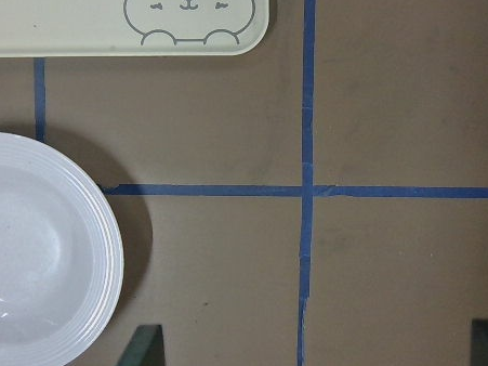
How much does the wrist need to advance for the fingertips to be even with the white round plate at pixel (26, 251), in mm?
Still 300 mm.
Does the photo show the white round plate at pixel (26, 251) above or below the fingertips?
The white round plate at pixel (26, 251) appears above the fingertips in the photo.
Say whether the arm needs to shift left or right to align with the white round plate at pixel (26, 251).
I'd say left.
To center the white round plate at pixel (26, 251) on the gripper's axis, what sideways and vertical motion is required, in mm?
The gripper should go 246 mm left and 69 mm down.
